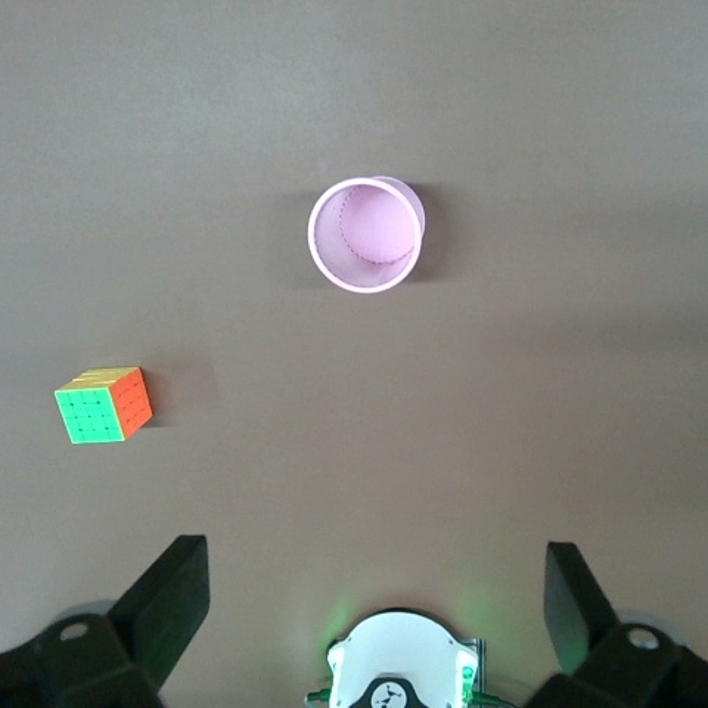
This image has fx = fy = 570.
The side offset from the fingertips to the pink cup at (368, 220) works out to 3.2 centimeters to the left.
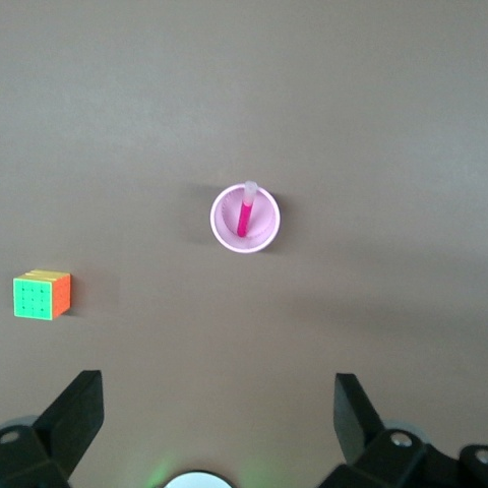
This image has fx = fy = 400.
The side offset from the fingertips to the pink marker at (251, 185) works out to 2.0 centimeters to the right.
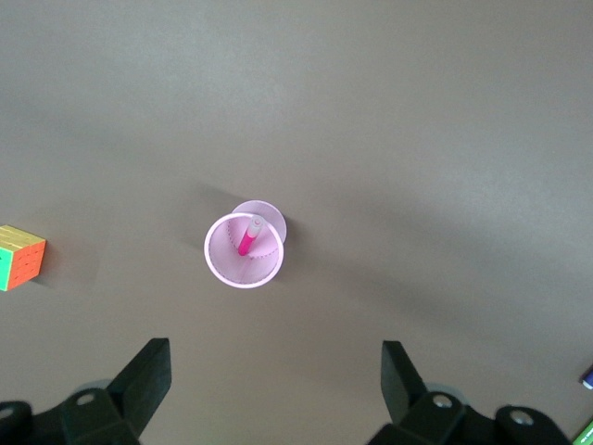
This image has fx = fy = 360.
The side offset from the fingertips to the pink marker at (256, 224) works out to 3.6 centimeters to the left.
